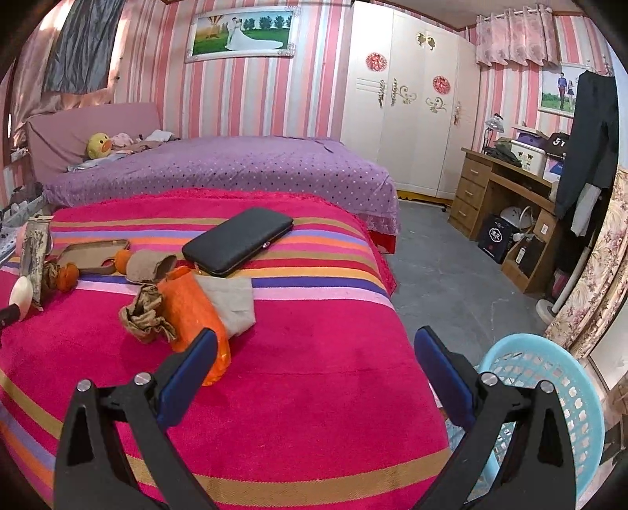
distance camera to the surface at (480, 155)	1.513 m
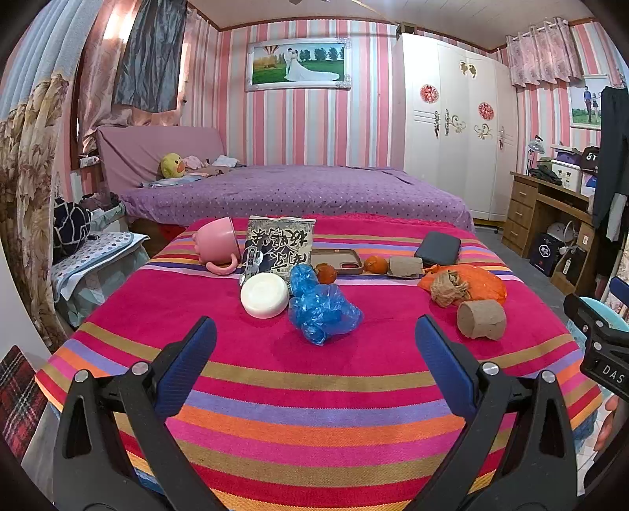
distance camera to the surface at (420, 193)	1.192 m
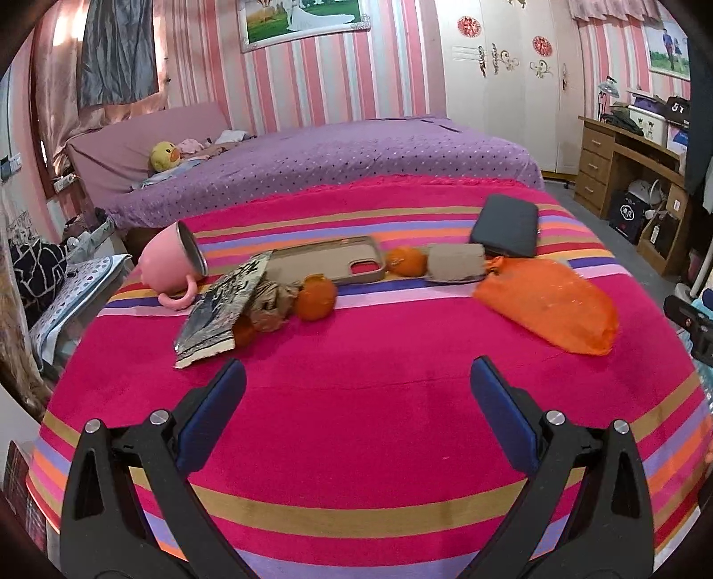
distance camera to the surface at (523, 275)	0.209 m
